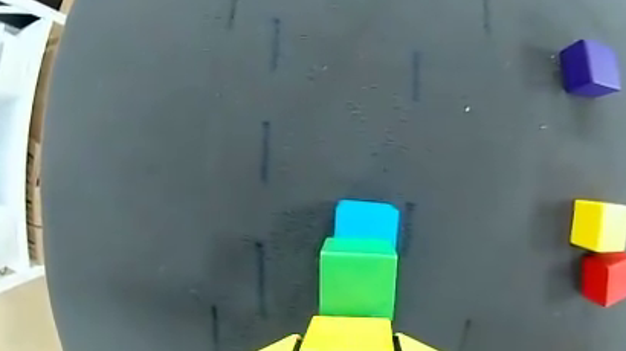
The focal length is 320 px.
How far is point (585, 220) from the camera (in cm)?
16.5
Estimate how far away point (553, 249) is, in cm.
18.2
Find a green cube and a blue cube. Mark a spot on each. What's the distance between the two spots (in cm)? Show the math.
Green cube: pixel (356, 287), depth ≈ 12.6 cm
Blue cube: pixel (359, 218), depth ≈ 15.2 cm
Offset across the image ≈ 2.7 cm
Depth offset = 15.2 - 12.6 = 2.6 cm
Distance = √(offset across the image² + depth offset²) = √(2.7² + 2.6²) = 3.7 cm
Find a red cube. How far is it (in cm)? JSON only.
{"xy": [608, 275], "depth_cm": 15.3}
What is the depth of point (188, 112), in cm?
17.6
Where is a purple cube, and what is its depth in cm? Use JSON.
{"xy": [591, 72], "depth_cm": 13.7}
